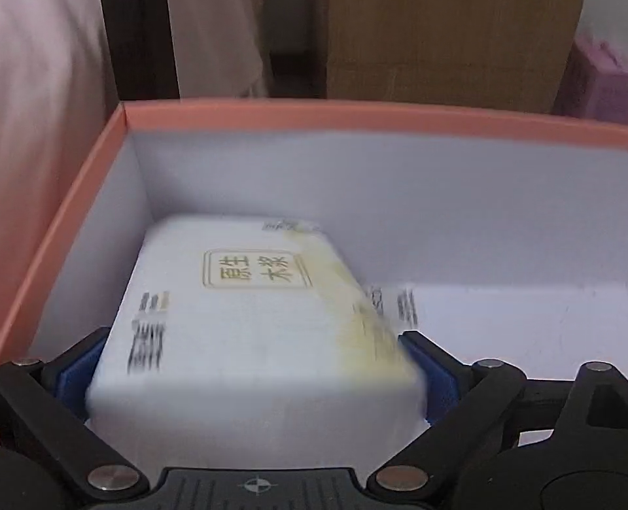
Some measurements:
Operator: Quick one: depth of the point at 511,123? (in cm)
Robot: 19.9
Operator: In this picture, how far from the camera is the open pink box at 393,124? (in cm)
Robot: 20.0
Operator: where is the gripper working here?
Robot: It's working inside an open box with pale inner walls.
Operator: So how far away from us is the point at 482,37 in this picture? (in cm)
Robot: 64.4
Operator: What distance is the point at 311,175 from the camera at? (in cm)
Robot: 21.8
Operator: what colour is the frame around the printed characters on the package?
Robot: Gold or yellowish-brown
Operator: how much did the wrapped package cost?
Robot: Can't tell from the photo
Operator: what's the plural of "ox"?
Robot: Oxen
